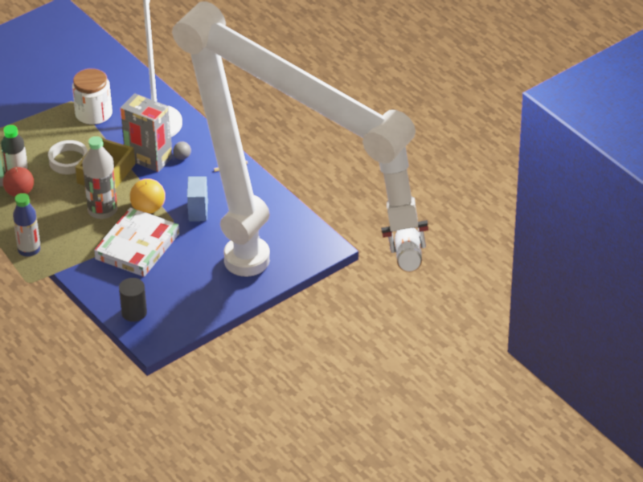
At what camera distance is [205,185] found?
5.304 meters

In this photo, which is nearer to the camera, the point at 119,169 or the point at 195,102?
the point at 119,169

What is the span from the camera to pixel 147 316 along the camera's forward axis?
511.1cm

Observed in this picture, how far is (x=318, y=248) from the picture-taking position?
525.9 centimetres

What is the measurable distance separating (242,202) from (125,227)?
13.27 inches

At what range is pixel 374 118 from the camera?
478.3 centimetres

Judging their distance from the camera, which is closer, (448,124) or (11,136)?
(11,136)

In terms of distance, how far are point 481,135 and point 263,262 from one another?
179.1 cm

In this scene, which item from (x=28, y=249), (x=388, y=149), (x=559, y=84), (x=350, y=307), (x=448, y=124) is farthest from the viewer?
(x=448, y=124)

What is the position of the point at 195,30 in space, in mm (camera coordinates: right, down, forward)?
(-258, -431, 4782)

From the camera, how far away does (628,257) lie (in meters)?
5.518

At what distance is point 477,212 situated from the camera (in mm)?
6594

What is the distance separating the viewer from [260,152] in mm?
6794

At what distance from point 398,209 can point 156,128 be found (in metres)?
0.784

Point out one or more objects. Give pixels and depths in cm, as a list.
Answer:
- bottle (99, 181): 526.0 cm

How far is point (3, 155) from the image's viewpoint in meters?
5.399

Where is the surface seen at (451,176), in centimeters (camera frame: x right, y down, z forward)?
(37.4, -18.6, 670.7)

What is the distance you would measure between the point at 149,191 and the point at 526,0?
2.340m
